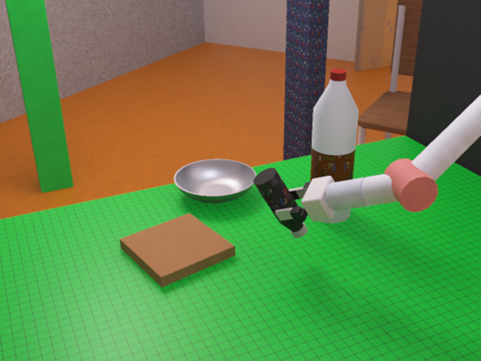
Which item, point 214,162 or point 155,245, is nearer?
point 155,245

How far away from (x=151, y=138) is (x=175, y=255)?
226.9cm

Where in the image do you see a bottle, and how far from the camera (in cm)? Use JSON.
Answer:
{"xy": [278, 198], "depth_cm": 103.2}

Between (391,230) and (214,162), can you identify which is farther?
(214,162)

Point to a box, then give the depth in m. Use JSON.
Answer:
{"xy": [176, 249], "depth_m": 1.104}

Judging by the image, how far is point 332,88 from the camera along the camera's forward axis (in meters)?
1.124

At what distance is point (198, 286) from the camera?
1.038 m

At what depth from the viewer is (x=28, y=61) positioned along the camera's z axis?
2.462 metres

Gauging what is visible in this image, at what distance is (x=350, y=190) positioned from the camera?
954mm

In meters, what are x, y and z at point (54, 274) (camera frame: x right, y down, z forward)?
(-0.339, 0.172, 1.075)

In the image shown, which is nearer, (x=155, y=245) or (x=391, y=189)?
(x=391, y=189)

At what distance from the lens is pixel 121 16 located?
4250mm

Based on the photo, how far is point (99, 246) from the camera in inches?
45.57

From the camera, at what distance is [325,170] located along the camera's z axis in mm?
1175

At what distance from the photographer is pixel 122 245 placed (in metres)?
1.138

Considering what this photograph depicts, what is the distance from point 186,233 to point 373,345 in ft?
1.399

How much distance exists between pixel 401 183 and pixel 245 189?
1.483 ft

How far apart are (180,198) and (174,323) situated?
0.424m

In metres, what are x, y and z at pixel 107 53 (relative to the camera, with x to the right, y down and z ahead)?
(-0.951, -0.903, 4.204)
